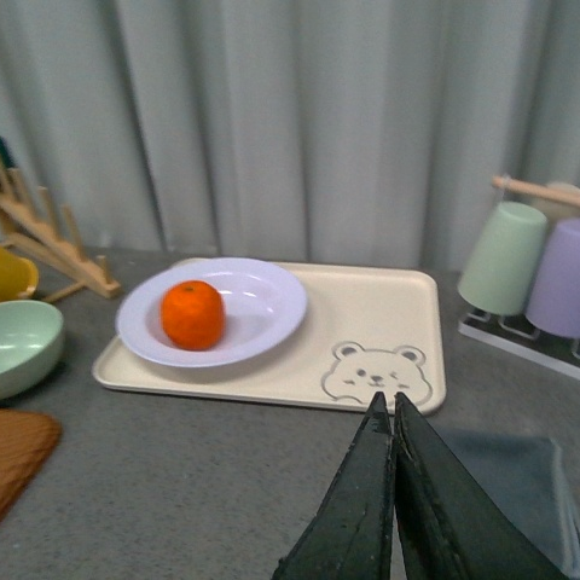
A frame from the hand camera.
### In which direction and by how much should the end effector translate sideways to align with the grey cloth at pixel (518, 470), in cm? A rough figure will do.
Taken left-right from the claw, the grey cloth at pixel (518, 470) is located 15cm to the right.

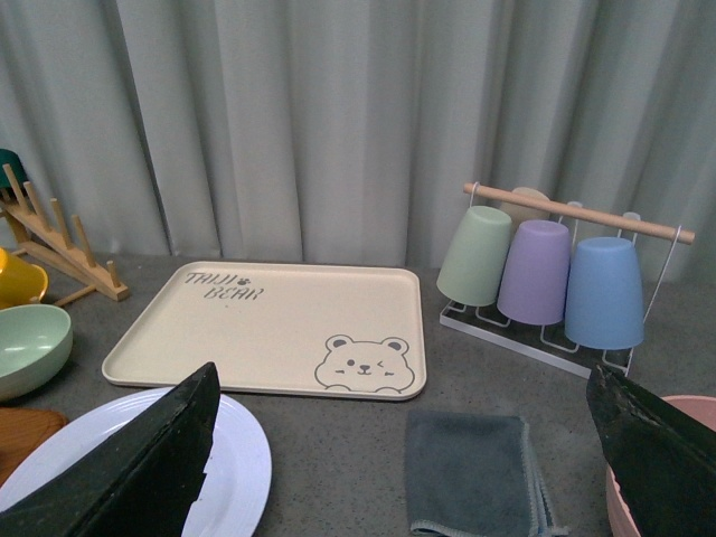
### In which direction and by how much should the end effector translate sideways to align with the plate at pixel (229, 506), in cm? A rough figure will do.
Taken left-right from the claw, the plate at pixel (229, 506) is located 11cm to the left.

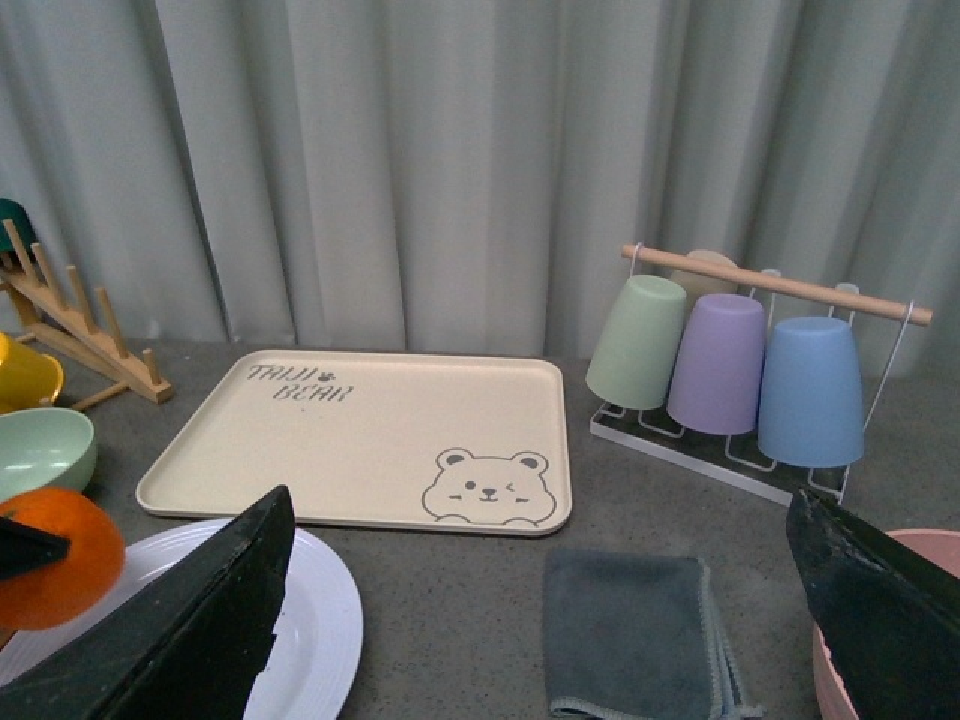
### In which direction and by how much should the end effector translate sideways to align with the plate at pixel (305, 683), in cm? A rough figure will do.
Taken left-right from the claw, the plate at pixel (305, 683) is located 12cm to the left.

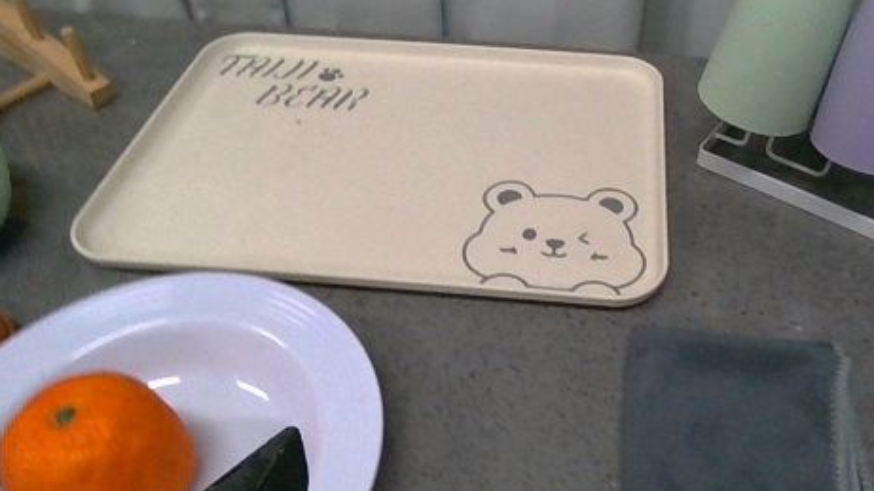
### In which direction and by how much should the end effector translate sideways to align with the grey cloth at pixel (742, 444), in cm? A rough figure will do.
Taken left-right from the claw, the grey cloth at pixel (742, 444) is located 9cm to the right.

